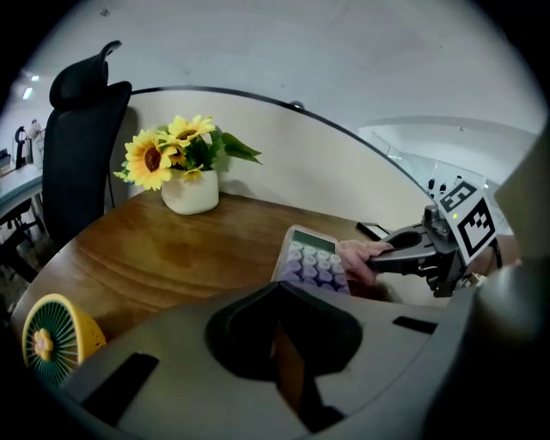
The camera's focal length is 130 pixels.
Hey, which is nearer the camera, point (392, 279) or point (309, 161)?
Point (392, 279)
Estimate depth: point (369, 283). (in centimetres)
16.9 cm
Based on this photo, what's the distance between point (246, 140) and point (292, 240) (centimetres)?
27.2 cm
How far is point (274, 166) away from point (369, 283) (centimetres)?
33.4 cm
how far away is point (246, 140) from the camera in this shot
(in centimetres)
29.5 cm
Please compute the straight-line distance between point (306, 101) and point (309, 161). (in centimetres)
18.4 cm
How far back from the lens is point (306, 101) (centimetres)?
29.5 cm
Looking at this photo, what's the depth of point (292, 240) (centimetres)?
19.9 cm
